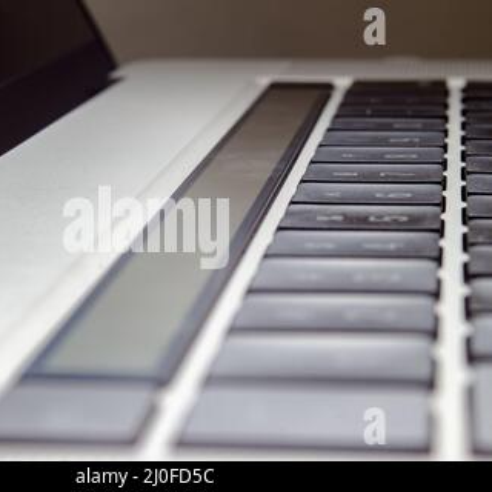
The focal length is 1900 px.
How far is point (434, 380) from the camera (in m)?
0.218
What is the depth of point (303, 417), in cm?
21.1
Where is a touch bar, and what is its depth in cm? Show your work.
Pixel: (177, 282)
Edge pixels: (85, 377), (319, 85)
Apparent span = sqrt((319 - 85)^2 + (377 - 85)^2) = 374 px
Real span: about 5.0 cm
Depth = focal length * real span / apparent span = 1900 * 5.0 / 374 = 25.4 cm
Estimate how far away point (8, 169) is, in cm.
33.6
